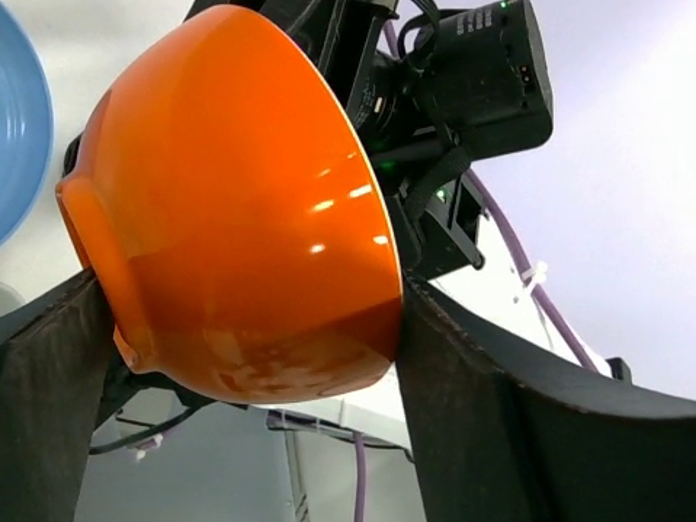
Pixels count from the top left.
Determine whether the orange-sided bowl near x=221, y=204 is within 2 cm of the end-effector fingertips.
no
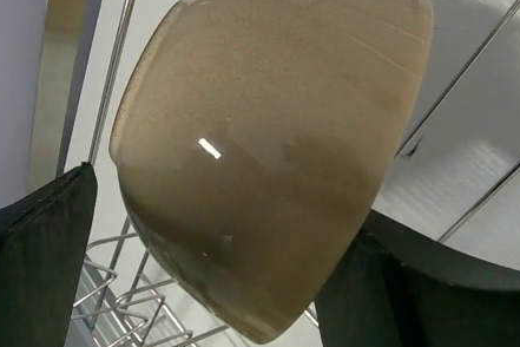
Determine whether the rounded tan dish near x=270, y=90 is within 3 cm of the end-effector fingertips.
no
